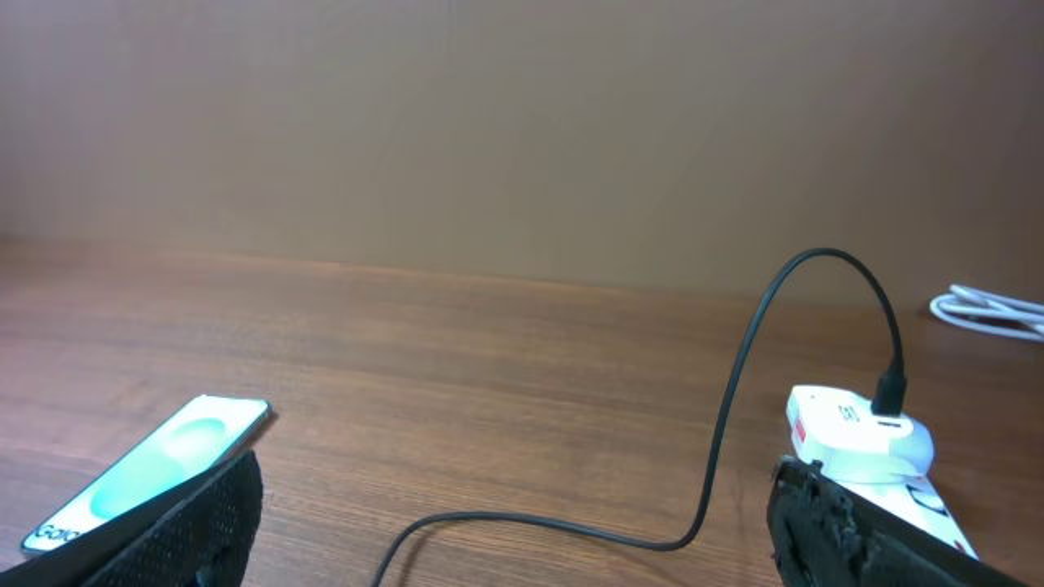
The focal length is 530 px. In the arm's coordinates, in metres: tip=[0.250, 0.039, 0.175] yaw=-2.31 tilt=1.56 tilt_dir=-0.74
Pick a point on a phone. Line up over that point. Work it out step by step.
Phone: at (207, 429)
Where the gripper would land: below the picture
Gap right in the picture ≈ -0.222 m
Gap up in the picture ≈ 0.225 m
Picture right, in the arm's axes = (cos(yaw), sin(yaw)) = (cos(-2.31), sin(-2.31)) = (-0.674, -0.739)
Picture up, in the arm's axes = (-sin(yaw), cos(yaw)) = (0.739, -0.674)
Move = gap right × picture right + gap up × picture up = -0.222 × (-0.674, -0.739) + 0.225 × (0.739, -0.674) = (0.316, 0.012) m
Target = tip + move = (0.250, 0.039) + (0.316, 0.012) = (0.566, 0.051) m
Distance to move = √(0.316² + 0.012²) = 0.316 m
Lined up before moving (within 0.02 m)? 0.316 ≥ 0.02, so no
